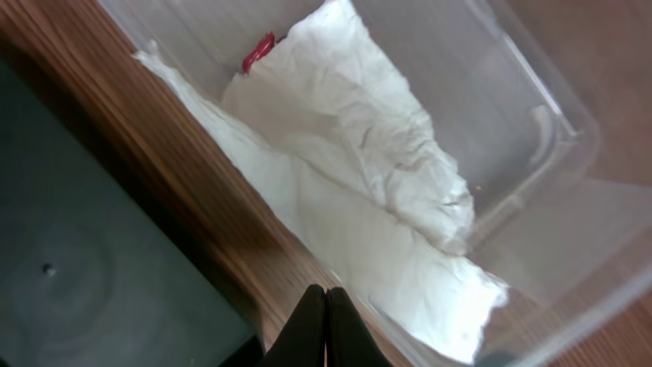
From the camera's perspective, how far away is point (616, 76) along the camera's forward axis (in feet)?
0.781

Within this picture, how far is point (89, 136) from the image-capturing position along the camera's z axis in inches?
8.43

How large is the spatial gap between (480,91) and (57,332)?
33.1 centimetres

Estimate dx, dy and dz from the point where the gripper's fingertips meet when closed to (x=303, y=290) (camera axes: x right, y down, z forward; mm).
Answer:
(-16, 40, 135)

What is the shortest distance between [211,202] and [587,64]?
283mm

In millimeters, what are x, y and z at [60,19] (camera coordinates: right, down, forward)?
(-171, -105, 209)

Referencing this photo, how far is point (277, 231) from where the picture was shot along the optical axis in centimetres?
22.7

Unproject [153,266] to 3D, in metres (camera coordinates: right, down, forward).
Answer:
(-0.117, 0.055, 0.221)

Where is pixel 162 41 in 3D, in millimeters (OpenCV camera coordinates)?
(-107, -93, 213)

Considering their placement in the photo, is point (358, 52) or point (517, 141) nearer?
point (358, 52)

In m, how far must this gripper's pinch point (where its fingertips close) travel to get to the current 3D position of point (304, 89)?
0.122

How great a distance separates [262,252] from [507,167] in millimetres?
182

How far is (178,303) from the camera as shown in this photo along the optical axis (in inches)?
8.80

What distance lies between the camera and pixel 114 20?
0.211 metres

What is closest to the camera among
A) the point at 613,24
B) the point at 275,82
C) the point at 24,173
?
the point at 275,82

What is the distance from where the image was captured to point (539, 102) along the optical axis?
9.03 inches

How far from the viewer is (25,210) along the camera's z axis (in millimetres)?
213

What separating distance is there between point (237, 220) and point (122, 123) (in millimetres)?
98

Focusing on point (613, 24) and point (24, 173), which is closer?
point (24, 173)

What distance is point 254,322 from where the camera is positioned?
23.0 centimetres

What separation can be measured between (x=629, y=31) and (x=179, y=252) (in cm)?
35.3

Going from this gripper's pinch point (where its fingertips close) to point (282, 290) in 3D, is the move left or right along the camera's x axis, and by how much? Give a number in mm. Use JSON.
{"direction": "left", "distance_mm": 30}

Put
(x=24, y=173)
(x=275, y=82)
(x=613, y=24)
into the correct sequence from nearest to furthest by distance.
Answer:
(x=275, y=82), (x=24, y=173), (x=613, y=24)

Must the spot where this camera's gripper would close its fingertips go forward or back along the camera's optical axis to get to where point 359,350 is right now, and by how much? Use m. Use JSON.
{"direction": "back", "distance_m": 0.036}

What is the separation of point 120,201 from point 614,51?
361 millimetres

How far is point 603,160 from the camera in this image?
24.0 cm
